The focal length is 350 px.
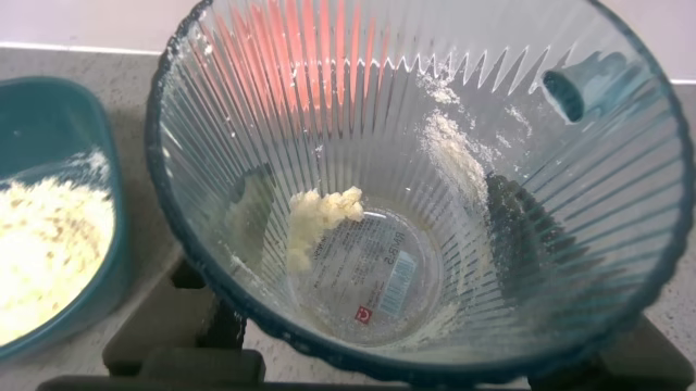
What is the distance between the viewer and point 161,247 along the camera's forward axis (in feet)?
0.95

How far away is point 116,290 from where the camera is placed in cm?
23.5

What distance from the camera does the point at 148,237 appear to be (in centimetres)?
29.2

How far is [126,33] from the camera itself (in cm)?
37.6

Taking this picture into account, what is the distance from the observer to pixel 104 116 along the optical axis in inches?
9.92

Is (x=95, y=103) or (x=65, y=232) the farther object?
(x=65, y=232)

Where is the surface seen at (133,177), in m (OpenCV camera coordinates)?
(-0.194, -0.020, 0.320)

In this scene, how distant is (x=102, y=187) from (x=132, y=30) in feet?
0.62

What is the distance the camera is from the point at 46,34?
0.39 metres

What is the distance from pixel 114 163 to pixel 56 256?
0.11 m

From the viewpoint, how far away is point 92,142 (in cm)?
29.3

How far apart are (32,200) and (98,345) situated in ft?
0.46

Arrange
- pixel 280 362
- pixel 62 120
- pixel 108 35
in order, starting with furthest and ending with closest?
1. pixel 108 35
2. pixel 62 120
3. pixel 280 362

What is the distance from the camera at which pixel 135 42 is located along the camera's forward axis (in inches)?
15.24

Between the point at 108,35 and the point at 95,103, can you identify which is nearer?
the point at 95,103

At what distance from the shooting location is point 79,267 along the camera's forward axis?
26.8 centimetres

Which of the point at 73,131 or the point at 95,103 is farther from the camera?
the point at 73,131

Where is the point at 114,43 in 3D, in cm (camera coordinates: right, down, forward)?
(-25.8, -17.4, 39.1)

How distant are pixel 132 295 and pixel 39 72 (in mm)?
296

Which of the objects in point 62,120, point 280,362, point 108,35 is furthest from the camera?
point 108,35

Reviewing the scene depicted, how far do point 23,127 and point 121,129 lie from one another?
0.253 feet

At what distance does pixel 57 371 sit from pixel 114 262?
110mm

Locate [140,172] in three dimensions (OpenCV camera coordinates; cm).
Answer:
(-18.9, -2.5, 32.4)
